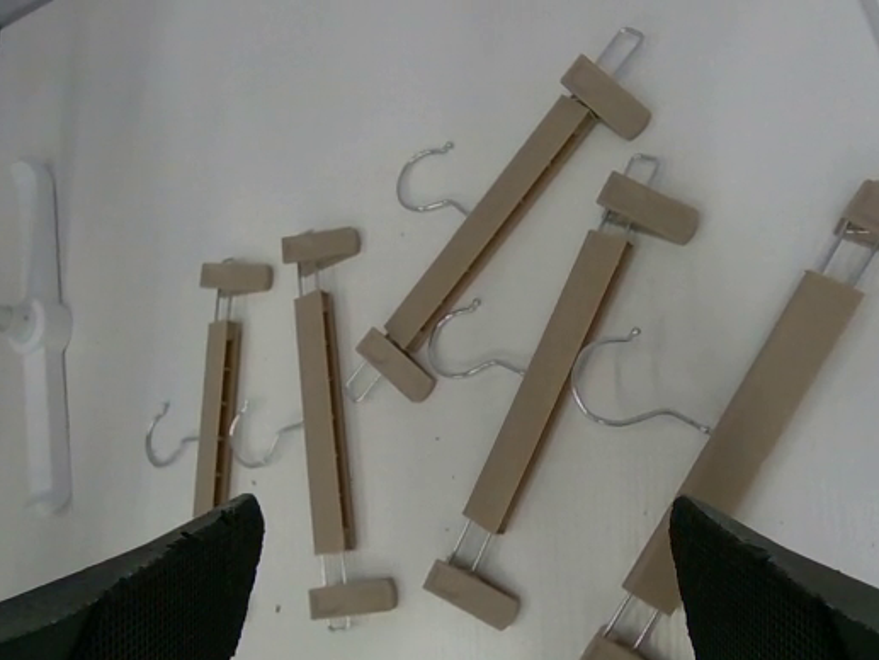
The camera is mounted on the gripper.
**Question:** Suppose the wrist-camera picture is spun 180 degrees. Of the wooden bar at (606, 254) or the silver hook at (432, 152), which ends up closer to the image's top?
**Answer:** the wooden bar

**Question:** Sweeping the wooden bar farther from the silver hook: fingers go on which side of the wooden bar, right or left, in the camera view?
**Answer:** left

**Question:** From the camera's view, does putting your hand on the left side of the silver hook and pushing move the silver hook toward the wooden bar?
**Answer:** yes

